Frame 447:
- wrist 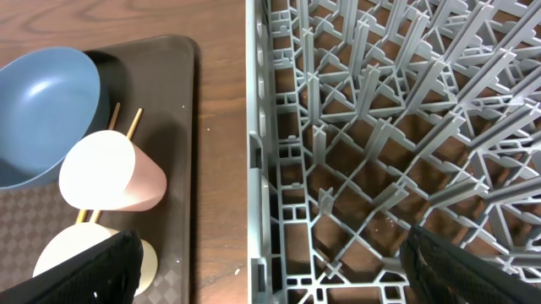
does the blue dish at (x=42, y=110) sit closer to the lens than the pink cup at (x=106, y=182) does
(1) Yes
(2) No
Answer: 2
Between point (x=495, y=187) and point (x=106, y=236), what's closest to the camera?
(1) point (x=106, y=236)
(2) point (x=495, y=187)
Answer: 1
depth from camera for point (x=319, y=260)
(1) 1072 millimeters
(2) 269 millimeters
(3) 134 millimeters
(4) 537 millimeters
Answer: 2
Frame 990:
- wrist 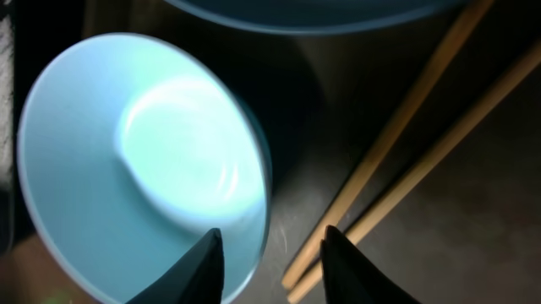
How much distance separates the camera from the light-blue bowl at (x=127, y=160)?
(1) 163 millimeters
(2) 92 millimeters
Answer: 1
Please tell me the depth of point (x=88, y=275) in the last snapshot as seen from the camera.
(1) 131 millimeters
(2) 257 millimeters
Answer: 1
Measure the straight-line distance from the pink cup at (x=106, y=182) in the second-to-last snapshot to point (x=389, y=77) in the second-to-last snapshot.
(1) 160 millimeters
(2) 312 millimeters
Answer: 2
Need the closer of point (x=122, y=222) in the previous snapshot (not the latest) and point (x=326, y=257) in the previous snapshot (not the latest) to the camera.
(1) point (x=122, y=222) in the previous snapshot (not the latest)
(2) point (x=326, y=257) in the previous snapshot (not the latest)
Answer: 2
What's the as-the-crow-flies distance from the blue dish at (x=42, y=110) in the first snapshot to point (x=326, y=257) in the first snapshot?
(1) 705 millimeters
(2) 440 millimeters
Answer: 2
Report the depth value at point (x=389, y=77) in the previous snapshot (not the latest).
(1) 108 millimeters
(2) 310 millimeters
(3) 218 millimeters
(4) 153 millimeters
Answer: 2
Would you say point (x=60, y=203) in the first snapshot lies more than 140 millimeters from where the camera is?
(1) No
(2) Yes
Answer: 2
